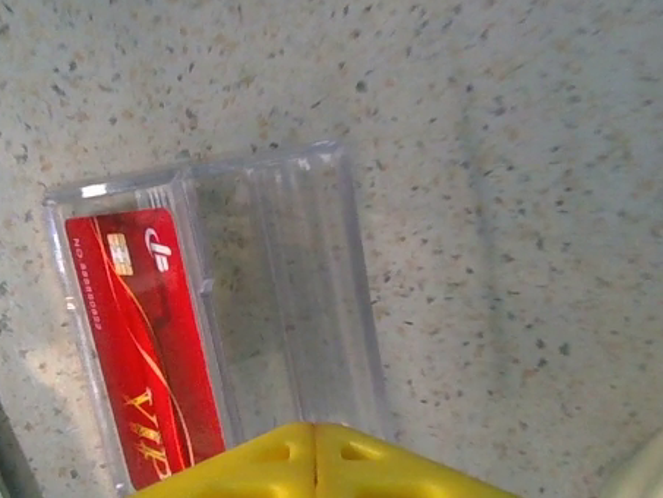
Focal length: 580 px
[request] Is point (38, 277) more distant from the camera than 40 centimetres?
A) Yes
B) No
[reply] B)
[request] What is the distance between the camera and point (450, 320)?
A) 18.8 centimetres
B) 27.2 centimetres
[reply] A)
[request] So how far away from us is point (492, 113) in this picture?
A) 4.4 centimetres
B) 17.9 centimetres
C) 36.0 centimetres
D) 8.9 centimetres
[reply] B)
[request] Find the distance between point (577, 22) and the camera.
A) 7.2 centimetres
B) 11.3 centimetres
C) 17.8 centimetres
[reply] C)
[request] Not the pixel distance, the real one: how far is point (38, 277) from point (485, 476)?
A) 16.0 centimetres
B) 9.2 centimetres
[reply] A)
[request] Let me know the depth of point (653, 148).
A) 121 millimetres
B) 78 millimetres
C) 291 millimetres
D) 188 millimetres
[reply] D)
